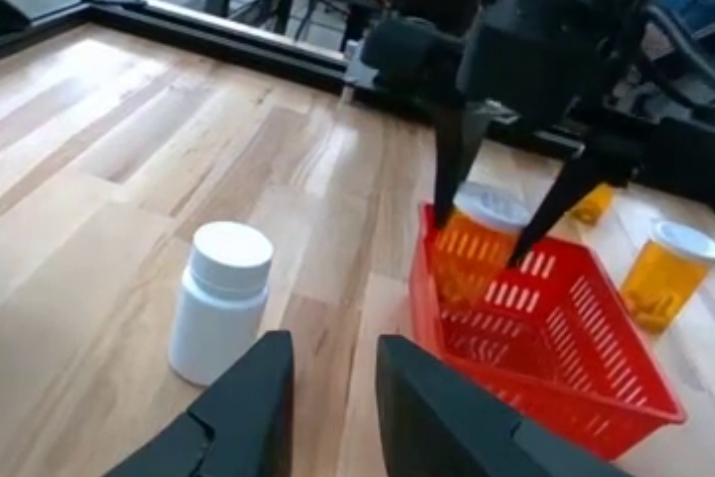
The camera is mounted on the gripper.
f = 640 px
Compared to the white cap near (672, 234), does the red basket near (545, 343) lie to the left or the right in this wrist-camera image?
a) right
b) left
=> b) left
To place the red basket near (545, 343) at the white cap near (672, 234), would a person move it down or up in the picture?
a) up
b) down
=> a) up
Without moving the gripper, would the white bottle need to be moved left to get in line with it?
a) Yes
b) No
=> b) No
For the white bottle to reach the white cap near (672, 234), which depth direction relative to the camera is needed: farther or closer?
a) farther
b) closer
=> a) farther
